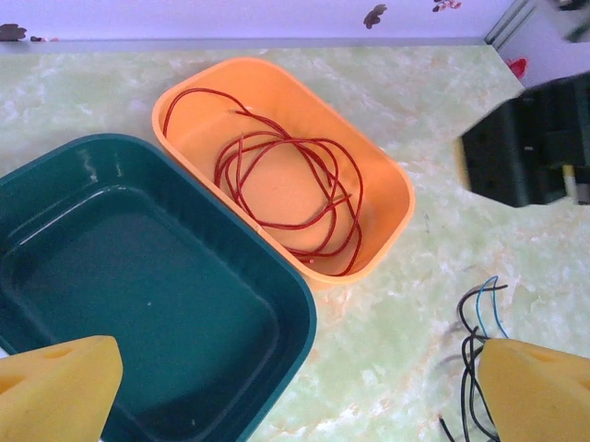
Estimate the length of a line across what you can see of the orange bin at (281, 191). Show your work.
True size ~ 24.4 cm
Edge pixels: (194, 75), (384, 253)
Size in pixels = sqrt((384 - 194)**2 + (253 - 75)**2) = 260 px
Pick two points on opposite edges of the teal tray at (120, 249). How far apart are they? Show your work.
True size ~ 24.2 cm
Edge pixels: (4, 178), (265, 413)
Size in pixels = sqrt((265 - 4)**2 + (413 - 178)**2) = 351 px
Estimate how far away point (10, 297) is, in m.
0.270
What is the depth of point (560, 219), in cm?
50.7
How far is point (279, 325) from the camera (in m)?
0.318
